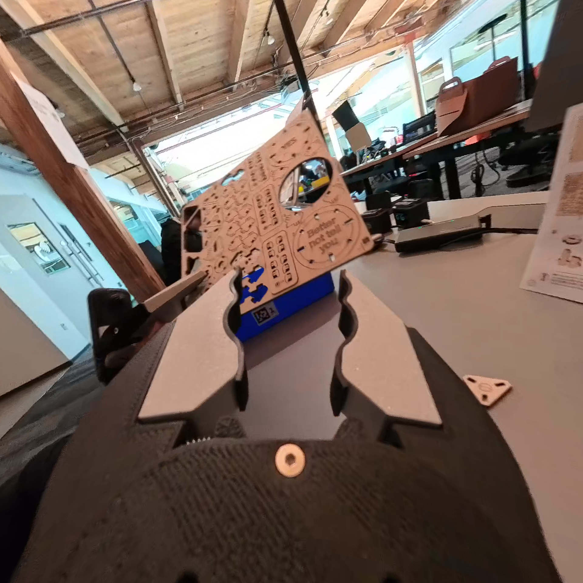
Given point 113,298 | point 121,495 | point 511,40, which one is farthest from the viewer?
point 511,40

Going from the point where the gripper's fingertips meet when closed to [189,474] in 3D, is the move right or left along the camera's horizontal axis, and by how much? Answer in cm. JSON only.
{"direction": "left", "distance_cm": 2.0}

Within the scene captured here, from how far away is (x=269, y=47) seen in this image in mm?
4834

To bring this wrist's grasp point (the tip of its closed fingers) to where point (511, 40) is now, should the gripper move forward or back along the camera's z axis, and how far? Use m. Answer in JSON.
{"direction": "forward", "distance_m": 3.831}

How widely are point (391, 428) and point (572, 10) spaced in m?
0.40

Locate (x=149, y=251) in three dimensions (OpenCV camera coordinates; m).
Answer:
(-1.291, -0.363, 2.224)

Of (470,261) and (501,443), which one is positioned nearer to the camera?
(501,443)

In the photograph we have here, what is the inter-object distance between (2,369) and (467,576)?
4717 mm

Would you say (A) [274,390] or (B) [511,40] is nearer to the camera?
(A) [274,390]

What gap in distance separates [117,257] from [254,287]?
1.77 metres

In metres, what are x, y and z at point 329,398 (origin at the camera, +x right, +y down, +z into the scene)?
(0.037, 0.104, 0.239)

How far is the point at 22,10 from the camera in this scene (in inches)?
87.19

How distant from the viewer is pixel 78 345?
3546 mm

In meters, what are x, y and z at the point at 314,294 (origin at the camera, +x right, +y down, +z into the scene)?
(0.040, 0.006, 0.429)

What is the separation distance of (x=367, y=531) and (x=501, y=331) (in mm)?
263

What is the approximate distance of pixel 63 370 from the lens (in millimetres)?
3338

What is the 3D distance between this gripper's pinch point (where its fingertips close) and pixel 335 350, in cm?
17.7

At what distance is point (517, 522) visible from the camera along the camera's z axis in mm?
45

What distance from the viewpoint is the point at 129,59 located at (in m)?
3.66

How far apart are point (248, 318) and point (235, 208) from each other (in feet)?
0.64

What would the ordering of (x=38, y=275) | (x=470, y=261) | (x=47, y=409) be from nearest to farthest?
(x=470, y=261) < (x=47, y=409) < (x=38, y=275)

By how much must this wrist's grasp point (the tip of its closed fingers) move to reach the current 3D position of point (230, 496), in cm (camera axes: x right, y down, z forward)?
(-1.1, 5.2, -10.8)

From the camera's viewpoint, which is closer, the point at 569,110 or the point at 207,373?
the point at 207,373

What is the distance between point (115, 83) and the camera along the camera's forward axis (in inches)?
157.41

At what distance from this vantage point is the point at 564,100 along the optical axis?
22.7 centimetres

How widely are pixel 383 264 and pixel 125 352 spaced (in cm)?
41.8

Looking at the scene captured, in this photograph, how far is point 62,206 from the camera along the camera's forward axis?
15.604ft
